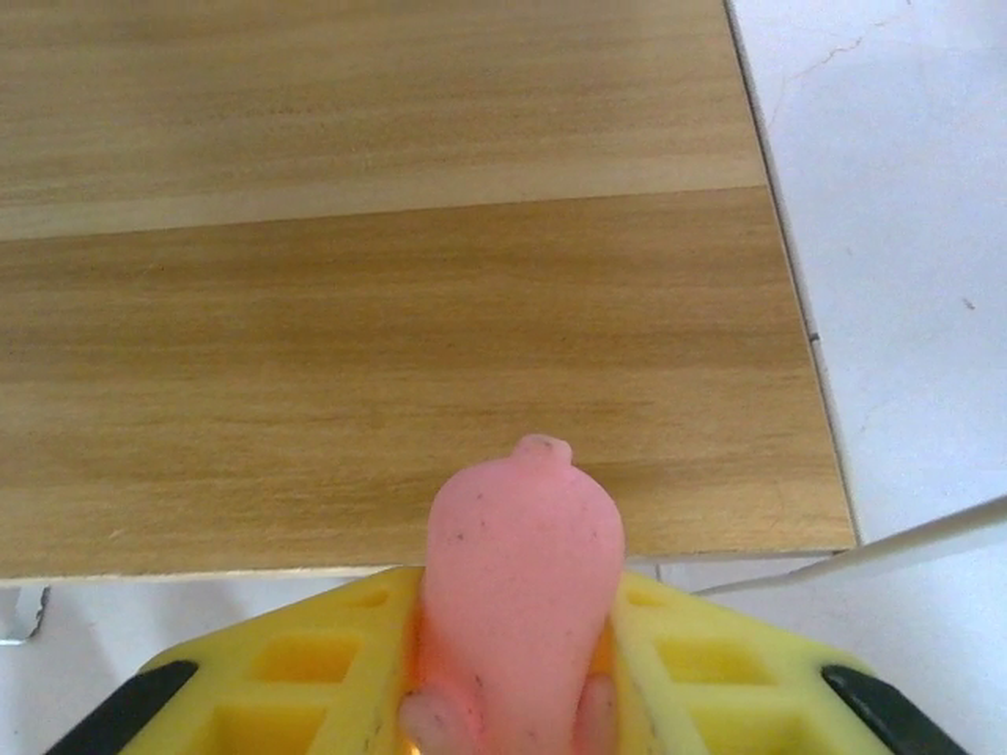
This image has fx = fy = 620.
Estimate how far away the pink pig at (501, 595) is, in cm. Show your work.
Physical size ≈ 2.3 cm
Endpoints: (422, 592), (612, 600)
Size in the image = sqrt((612 - 422)^2 + (600 - 592)^2) = 190 px
Distance from the camera = focal length * physical size / size in the image = 620 * 2.3 / 190 = 7.5 cm
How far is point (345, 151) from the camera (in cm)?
15.1
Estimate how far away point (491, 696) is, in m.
0.067
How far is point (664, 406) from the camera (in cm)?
11.9
